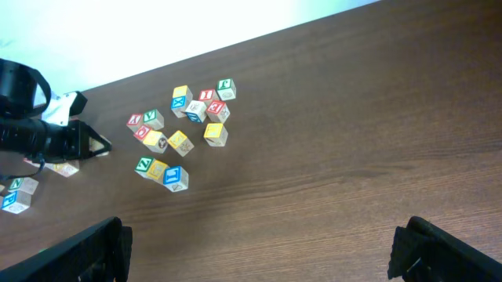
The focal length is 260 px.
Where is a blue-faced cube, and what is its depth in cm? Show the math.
Location: (175, 173)
Opposite edges: (164, 178), (188, 178)
Span in pixels = 188 - 164 = 24 px
True span ≈ 4.0 cm
Depth = focal length · true span / span in pixels = 260 · 4.0 / 24 = 43.3 cm
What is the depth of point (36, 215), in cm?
49.4
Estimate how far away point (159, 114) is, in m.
0.534
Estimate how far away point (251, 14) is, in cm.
59.0
